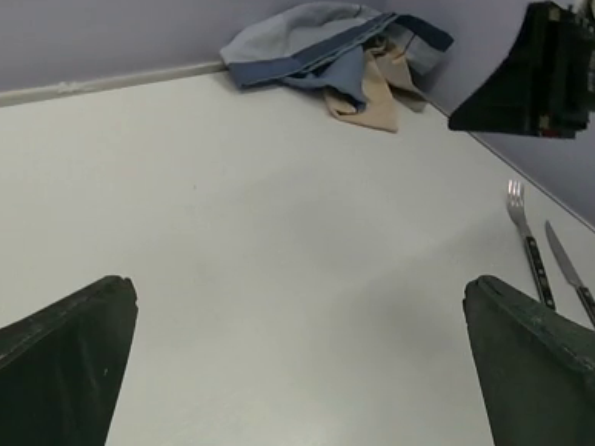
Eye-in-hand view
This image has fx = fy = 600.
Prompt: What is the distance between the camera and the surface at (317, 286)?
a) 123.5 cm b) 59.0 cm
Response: b

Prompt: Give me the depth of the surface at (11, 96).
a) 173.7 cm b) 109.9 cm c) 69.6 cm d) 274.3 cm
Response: c

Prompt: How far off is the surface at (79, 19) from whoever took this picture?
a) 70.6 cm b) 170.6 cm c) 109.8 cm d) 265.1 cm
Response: a

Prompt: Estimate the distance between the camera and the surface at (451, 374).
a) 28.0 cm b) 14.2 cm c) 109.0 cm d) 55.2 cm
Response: d

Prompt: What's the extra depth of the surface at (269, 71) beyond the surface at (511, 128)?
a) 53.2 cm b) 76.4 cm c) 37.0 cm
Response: c

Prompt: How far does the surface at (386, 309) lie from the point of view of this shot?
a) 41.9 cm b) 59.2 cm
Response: b

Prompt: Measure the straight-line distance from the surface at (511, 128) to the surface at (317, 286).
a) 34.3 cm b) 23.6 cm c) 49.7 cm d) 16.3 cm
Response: b

